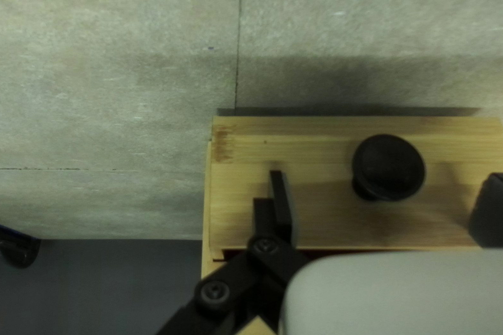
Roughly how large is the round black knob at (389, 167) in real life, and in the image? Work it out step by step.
Real size ≈ 3.2 cm
Edges: (352, 167), (425, 167)
Apparent size = 425 - 352 = 73 px
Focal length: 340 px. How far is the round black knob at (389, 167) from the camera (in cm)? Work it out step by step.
Depth = focal length × real size / apparent size = 340 × 3.2 / 73 = 14.9 cm
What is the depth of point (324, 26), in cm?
13.7
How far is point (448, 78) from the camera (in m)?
0.168
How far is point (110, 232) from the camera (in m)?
0.514
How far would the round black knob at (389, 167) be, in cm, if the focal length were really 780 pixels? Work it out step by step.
Depth = focal length × real size / apparent size = 780 × 3.2 / 73 = 34.2 cm
